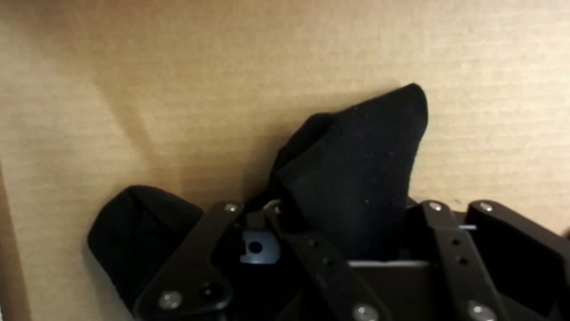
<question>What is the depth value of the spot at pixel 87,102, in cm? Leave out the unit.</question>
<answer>15.9</answer>
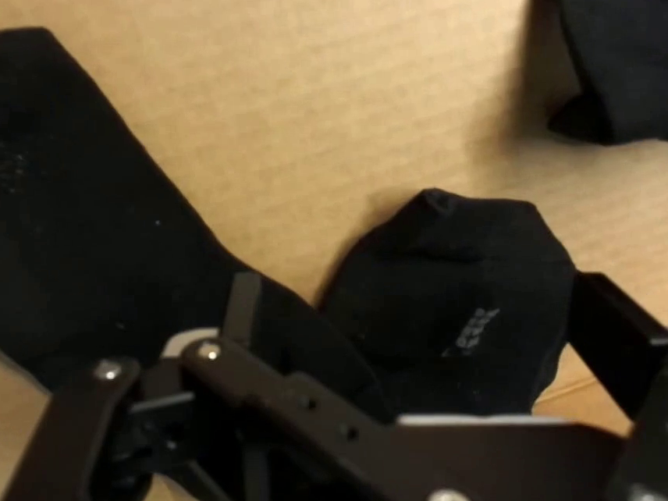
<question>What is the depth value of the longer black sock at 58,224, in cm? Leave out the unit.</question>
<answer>17.4</answer>
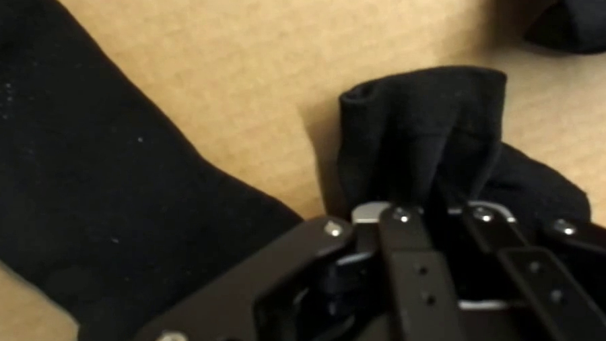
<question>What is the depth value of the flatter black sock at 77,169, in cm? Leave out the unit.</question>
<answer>16.5</answer>
